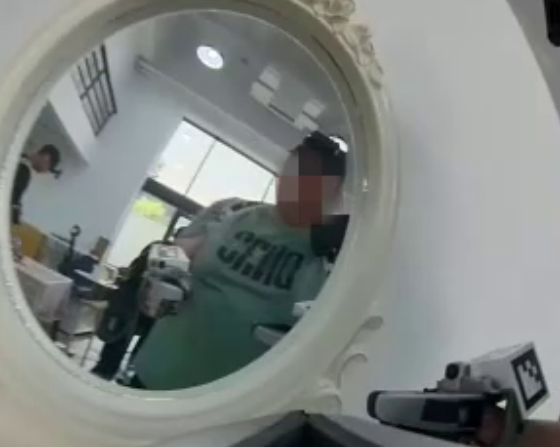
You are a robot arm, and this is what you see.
[INFO] farther item, point (311, 221) vs point (65, 356): point (311, 221)
[INFO] point (63, 106) → point (227, 98) length: 205 mm
[INFO] point (178, 364) range from camera: 326 mm
[INFO] estimated depth of point (227, 98): 393 mm
[INFO] further back: point (63, 106) or point (440, 198): point (440, 198)
[INFO] point (172, 416) depth: 290 mm
[INFO] distance from point (178, 364) to point (311, 221): 257 mm
